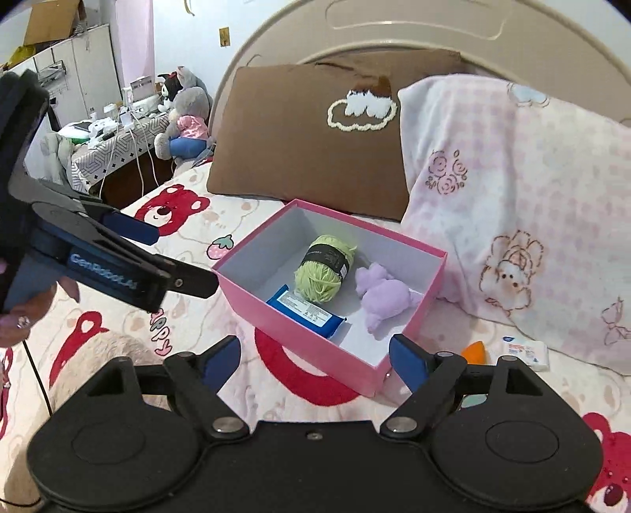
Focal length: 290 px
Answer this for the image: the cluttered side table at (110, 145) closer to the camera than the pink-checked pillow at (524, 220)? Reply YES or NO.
NO.

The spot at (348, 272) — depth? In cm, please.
I'd estimate 49.5 centimetres.

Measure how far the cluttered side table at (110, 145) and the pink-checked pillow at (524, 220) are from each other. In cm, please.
It's about 138.7 centimetres.

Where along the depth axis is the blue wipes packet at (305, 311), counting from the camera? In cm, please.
Its depth is about 44.4 centimetres.

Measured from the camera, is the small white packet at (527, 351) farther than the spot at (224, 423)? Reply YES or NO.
YES.

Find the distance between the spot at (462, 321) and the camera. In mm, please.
Maybe 410 millimetres.

